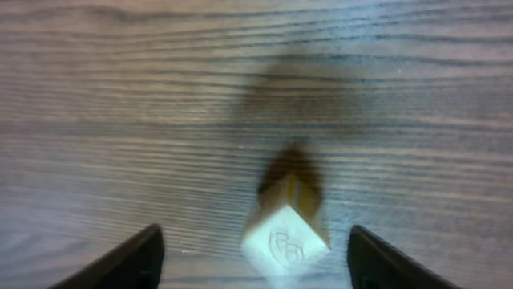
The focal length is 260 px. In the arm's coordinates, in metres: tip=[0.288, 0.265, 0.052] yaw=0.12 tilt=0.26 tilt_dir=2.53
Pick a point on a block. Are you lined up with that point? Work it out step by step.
Block: pixel (285, 246)
Where the gripper would land: (267, 199)
Error right in the image ≈ 0.010 m
Error up in the image ≈ -0.015 m
Image right, in the arm's axes = (cos(yaw), sin(yaw)) = (cos(0.12), sin(0.12)) = (0.993, 0.120)
Image up, in the arm's axes = (-sin(yaw), cos(yaw)) = (-0.120, 0.993)
Move = error right · image right + error up · image up = 0.010 · (0.993, 0.120) + (-0.015) · (-0.120, 0.993) = (0.012, -0.014) m
Goal = tip + move = (0.288, 0.265) + (0.012, -0.014) = (0.300, 0.251) m
Length of the move = √(0.012² + (-0.014)²) = 0.018 m
Lined up (within 0.02 m)? 0.018 < 0.02, so yes
